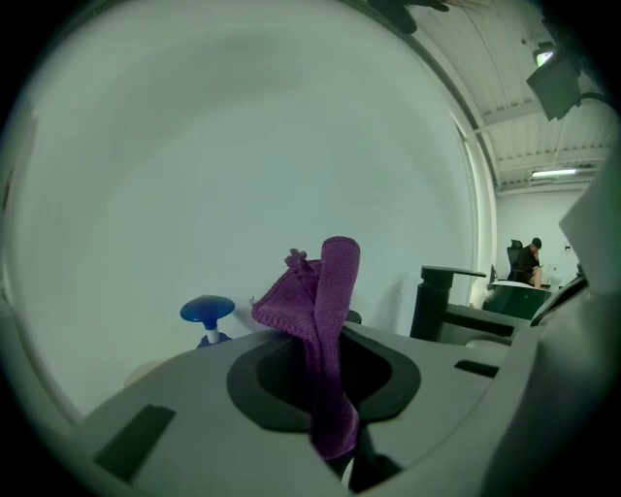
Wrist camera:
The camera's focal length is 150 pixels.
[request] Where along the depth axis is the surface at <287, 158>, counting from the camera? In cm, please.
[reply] 14.6 cm.
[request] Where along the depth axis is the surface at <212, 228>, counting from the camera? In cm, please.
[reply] 12.0 cm.
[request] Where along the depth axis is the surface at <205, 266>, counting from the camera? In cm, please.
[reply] 11.8 cm.
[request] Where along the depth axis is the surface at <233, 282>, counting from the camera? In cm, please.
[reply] 13.0 cm.
